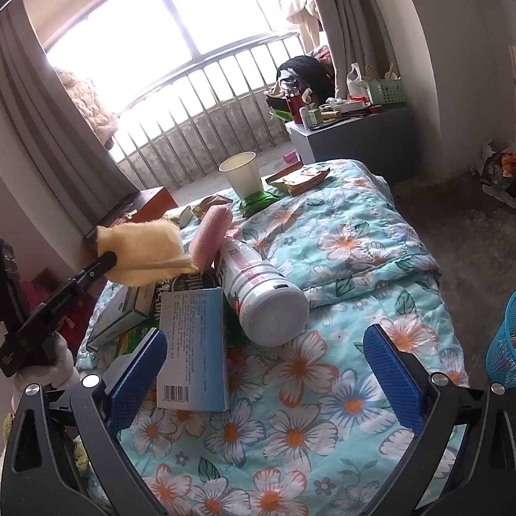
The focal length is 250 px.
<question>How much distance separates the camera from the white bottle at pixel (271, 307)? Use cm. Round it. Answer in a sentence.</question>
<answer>The distance between the camera and the white bottle at pixel (271, 307) comes out to 21 centimeters.</answer>
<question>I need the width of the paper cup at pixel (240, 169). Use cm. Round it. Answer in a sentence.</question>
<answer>The width across the paper cup at pixel (240, 169) works out to 6 centimeters.</answer>
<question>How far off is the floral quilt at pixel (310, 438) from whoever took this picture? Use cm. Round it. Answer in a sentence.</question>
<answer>From where the picture was taken, the floral quilt at pixel (310, 438) is about 17 centimeters away.</answer>
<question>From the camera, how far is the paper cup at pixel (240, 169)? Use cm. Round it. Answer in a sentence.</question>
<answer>The distance between the camera and the paper cup at pixel (240, 169) comes out to 42 centimeters.</answer>
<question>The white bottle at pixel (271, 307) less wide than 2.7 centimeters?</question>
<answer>No</answer>
